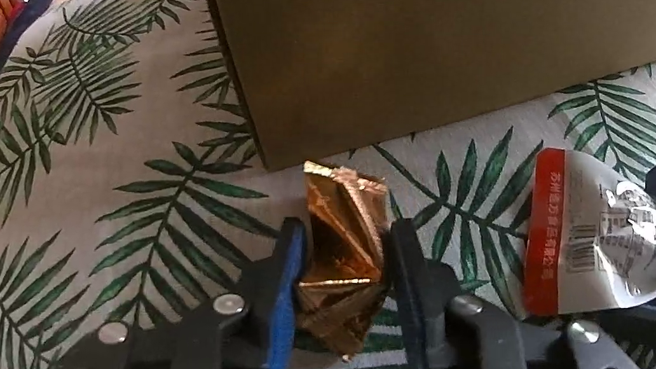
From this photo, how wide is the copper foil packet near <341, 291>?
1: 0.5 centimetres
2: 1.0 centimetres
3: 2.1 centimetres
3: 2.1 centimetres

